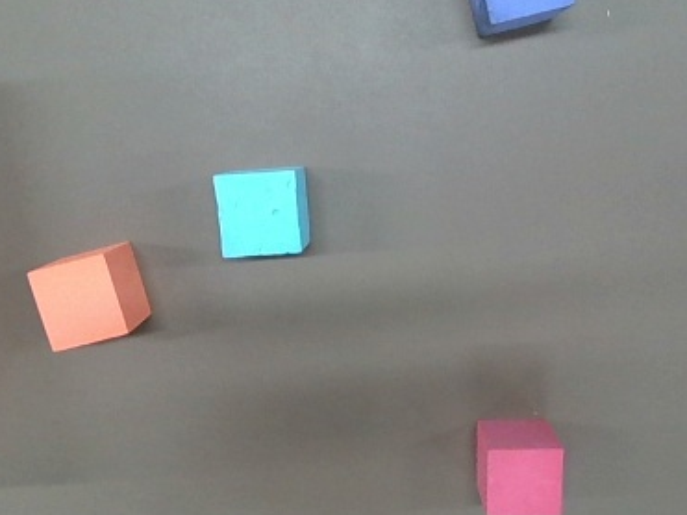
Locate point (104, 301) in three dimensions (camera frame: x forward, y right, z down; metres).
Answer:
(0.528, -0.174, 0.032)

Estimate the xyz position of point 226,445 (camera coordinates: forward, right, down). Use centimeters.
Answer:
(60.8, -9.9, 16.0)

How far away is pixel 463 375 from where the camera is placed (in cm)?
59.0

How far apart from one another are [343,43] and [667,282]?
32.0 centimetres

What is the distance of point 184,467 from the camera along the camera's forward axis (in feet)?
2.010

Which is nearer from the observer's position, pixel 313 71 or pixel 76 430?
pixel 313 71

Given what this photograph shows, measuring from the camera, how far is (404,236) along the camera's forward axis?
0.573 meters

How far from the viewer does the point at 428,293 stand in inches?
22.83

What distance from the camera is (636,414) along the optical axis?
0.590m

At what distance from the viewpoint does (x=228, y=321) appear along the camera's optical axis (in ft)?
1.935

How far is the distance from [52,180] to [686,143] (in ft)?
1.637

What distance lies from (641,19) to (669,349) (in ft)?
0.863

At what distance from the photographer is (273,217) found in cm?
51.3

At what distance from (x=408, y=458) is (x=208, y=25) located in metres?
0.384

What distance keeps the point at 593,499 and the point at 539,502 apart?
90 millimetres

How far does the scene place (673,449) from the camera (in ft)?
1.949

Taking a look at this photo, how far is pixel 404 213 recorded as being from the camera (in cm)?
57.0

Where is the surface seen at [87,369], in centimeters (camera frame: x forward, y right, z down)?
(60.1, -21.2, 9.4)

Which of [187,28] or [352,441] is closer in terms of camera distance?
[187,28]

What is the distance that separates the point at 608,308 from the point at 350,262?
0.699 ft
